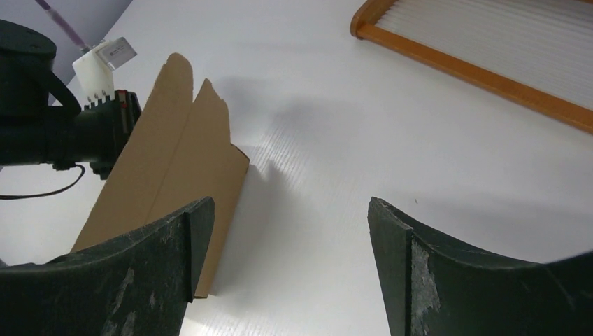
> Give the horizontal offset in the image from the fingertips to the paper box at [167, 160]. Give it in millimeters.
Should be 111 millimeters to the left.
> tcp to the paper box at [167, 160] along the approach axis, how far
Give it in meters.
Looks like 0.092 meters.
